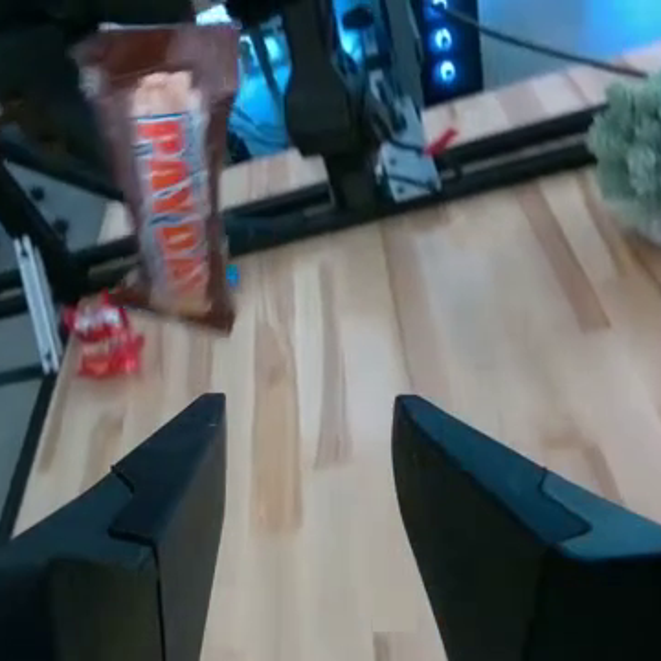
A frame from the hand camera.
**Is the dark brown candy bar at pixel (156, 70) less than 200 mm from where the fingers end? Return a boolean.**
true

